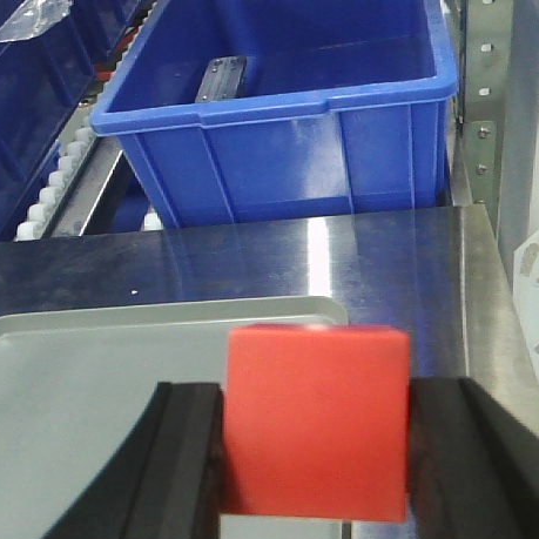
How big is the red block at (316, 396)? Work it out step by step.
Physical span: about 3.6 cm
Edge pixels: (313, 517), (318, 325)
Apparent span = sqrt((318 - 313)^2 + (517 - 325)^2) = 192 px
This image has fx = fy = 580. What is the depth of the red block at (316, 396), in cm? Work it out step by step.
Depth = focal length * physical span / apparent span = 580 * 3.6 / 192 = 10.9 cm
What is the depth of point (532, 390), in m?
0.398
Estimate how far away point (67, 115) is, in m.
0.896
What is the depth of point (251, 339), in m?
0.106
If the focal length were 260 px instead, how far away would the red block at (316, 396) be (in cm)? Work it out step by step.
Depth = focal length * physical span / apparent span = 260 * 3.6 / 192 = 4.9 cm
